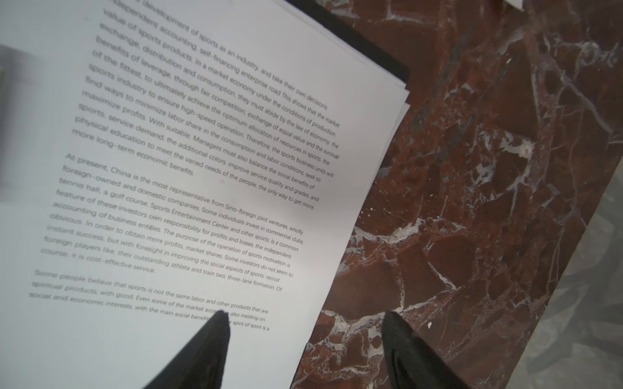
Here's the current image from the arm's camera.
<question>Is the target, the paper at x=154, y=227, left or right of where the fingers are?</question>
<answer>left</answer>
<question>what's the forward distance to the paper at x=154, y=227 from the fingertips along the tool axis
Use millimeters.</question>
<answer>52 millimeters</answer>
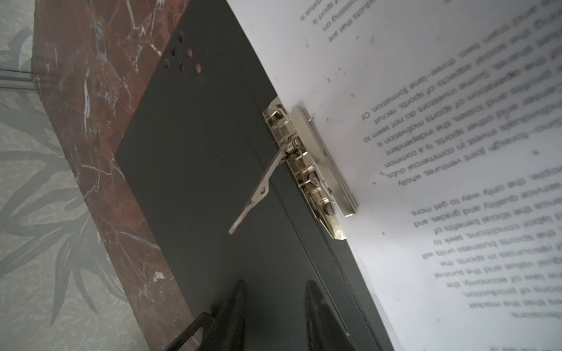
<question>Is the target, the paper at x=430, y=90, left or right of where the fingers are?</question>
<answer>right</answer>
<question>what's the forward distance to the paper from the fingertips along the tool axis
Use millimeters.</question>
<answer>35 millimeters</answer>
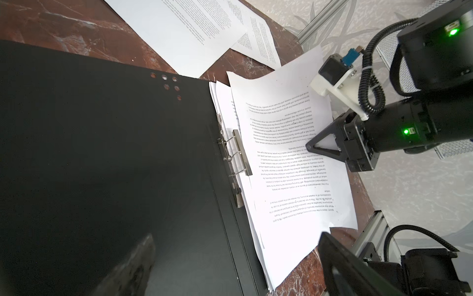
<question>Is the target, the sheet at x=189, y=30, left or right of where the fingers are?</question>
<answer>left</answer>
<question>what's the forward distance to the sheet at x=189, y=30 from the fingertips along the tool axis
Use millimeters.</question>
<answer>307 millimeters</answer>
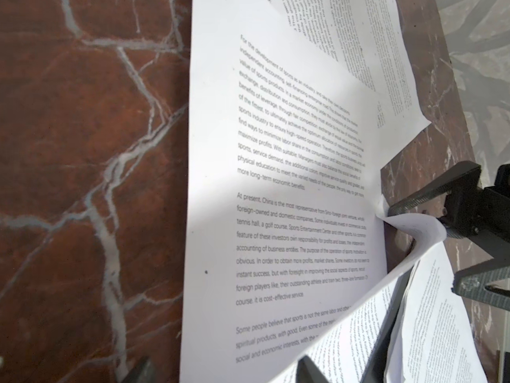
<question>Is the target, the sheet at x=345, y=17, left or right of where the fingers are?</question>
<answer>right</answer>
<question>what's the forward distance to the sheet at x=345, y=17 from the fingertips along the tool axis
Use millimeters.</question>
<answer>229 millimeters</answer>
